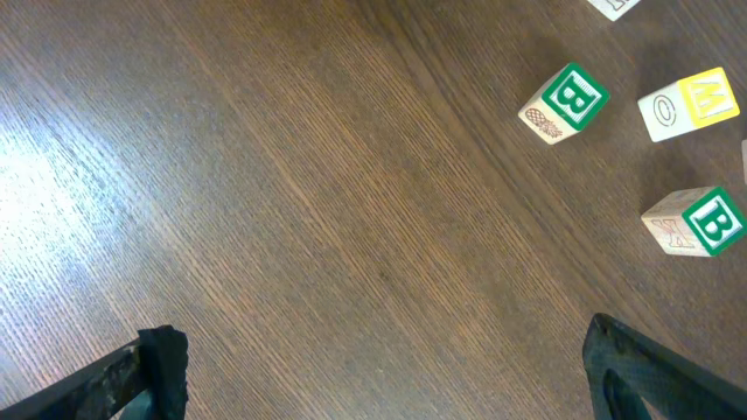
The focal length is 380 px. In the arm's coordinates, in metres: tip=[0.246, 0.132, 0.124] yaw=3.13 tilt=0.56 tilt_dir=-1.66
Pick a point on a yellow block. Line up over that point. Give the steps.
Yellow block: at (704, 88)
Where the gripper would land: (361, 289)
Error right in the image ~ 0.195 m
Error up in the image ~ 0.117 m
Image right, in the arm's axes = (cos(yaw), sin(yaw)) = (cos(3.13), sin(3.13)) = (-1.000, 0.012)
Image up, in the arm's axes = (-sin(yaw), cos(yaw)) = (-0.012, -1.000)
Move = error right * image right + error up * image up = 0.195 * (-1.000, 0.012) + 0.117 * (-0.012, -1.000) = (-0.196, -0.115) m
Target = tip + move = (0.246, 0.132) + (-0.196, -0.115) = (0.050, 0.017) m
Length of the move = sqrt((-0.196)**2 + (-0.115)**2) = 0.227 m
Lined up before the move (within 0.02 m)? 0.227 >= 0.02, so no
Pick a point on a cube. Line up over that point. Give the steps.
Cube: at (569, 99)
Where the gripper would land: (361, 289)
Error right in the image ~ 0.115 m
Error up in the image ~ 0.108 m
Image right, in the arm's axes = (cos(yaw), sin(yaw)) = (cos(3.13), sin(3.13)) = (-1.000, 0.012)
Image up, in the arm's axes = (-sin(yaw), cos(yaw)) = (-0.012, -1.000)
Move = error right * image right + error up * image up = 0.115 * (-1.000, 0.012) + 0.108 * (-0.012, -1.000) = (-0.116, -0.107) m
Target = tip + move = (0.246, 0.132) + (-0.116, -0.107) = (0.130, 0.025) m
Length of the move = sqrt((-0.116)**2 + (-0.107)**2) = 0.158 m
Lined up before the move (within 0.02 m)? 0.158 >= 0.02, so no
